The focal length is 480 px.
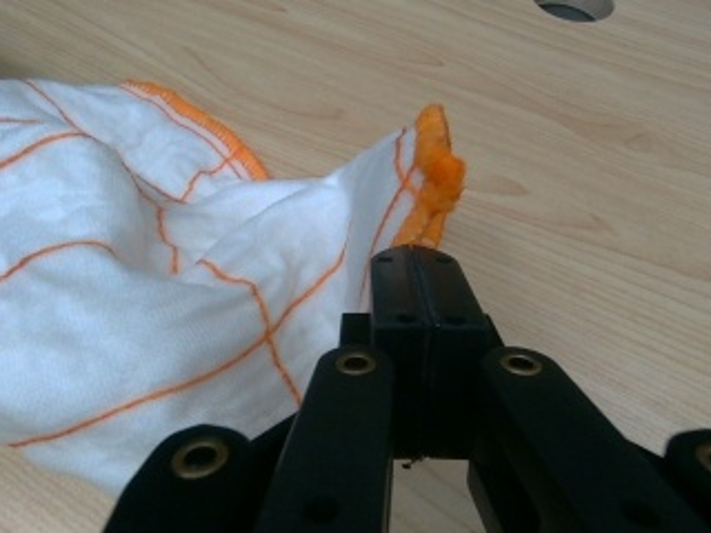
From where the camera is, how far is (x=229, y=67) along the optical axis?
0.249 meters

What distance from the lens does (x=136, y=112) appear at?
214mm

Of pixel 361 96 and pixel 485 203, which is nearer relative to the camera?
pixel 485 203

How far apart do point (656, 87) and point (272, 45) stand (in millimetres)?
205

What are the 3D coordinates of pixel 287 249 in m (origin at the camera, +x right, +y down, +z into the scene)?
(-0.023, -0.006, 0.168)

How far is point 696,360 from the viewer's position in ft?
0.552

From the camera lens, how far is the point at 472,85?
247mm

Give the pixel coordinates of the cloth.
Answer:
(92, 300)

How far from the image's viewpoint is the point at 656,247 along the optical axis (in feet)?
0.637

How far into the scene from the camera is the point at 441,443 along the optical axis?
8.2cm

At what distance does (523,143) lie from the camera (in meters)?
0.224

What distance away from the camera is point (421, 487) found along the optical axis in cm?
14.4

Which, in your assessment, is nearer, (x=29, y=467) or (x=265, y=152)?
(x=29, y=467)

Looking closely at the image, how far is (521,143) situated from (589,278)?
0.245 feet

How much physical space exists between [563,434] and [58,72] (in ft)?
0.928

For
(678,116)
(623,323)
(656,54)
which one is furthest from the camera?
(656,54)

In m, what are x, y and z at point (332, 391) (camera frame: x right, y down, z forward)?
(-0.003, 0.017, 0.067)
